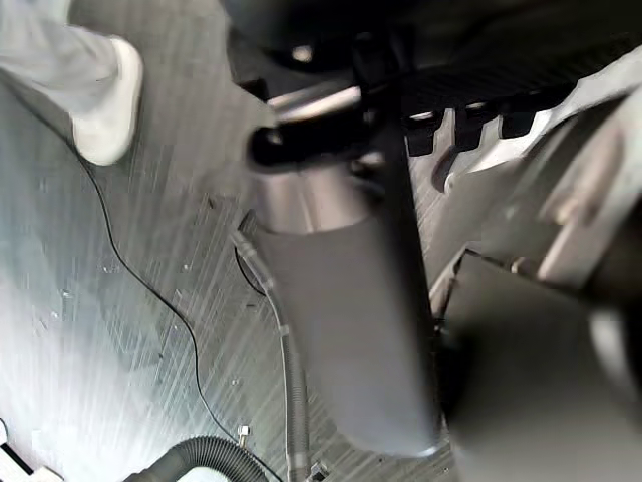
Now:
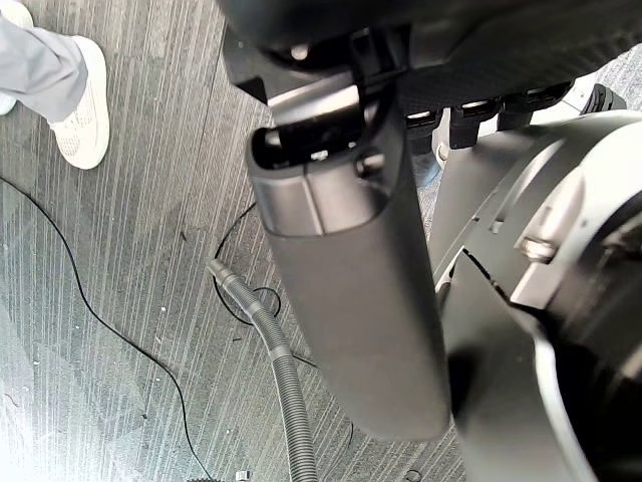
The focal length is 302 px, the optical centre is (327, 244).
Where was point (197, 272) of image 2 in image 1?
[219, 239]
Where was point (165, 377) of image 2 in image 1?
[181, 326]
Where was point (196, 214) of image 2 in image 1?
[224, 184]
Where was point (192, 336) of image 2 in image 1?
[209, 295]
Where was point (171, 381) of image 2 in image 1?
[186, 330]
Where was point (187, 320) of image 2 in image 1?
[206, 281]
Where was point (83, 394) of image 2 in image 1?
[107, 328]
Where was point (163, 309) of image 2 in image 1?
[185, 267]
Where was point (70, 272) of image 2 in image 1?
[101, 219]
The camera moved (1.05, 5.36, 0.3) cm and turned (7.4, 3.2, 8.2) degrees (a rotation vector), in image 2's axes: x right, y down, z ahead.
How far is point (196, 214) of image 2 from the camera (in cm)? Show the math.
In image 1: (224, 184)
Lens distortion: small
Corrected for the turn = (224, 184) rotated by (-7.4, -3.2, -8.2) degrees = (202, 239)
Shift in y = 239 − 214 = 25 px
Pixels from centre = 239 − 244 = -5 px
Depth = (focal length × move down − pixels from centre × move ahead) ÷ shift = (302 × 5.36 − (-5) × 0.3) ÷ 25 = (1618.72 − (-1.5)) ÷ 25 = 1620.22 ÷ 25 = 64.8 cm
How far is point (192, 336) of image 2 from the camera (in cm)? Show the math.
In image 1: (209, 295)
Lens distortion: small
Corrected for the turn = (209, 295) rotated by (-7.4, -3.2, -8.2) degrees = (197, 357)
Shift in y = 357 − 336 = 21 px
Pixels from centre = 357 − 244 = 113 px
Depth = (focal length × move down − pixels from centre × move ahead) ÷ shift = (302 × 5.36 − 113 × 0.3) ÷ 21 = (1618.72 − 33.9) ÷ 21 = 1584.82 ÷ 21 = 75.5 cm
